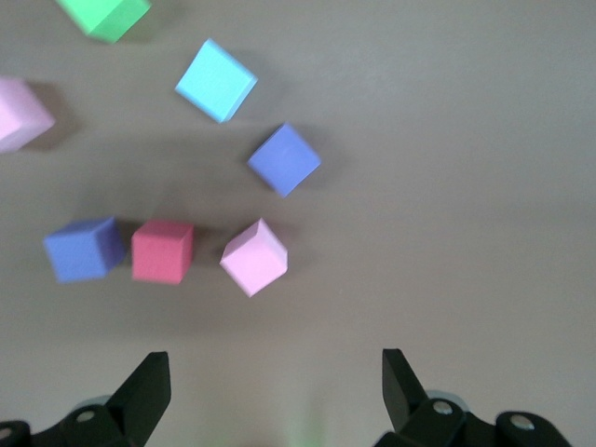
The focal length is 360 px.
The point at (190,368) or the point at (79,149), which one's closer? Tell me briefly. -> The point at (79,149).
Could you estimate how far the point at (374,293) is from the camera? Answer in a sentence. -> I'd say 21.3 inches.
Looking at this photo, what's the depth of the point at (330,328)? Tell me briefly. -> Estimated at 21.9 inches.
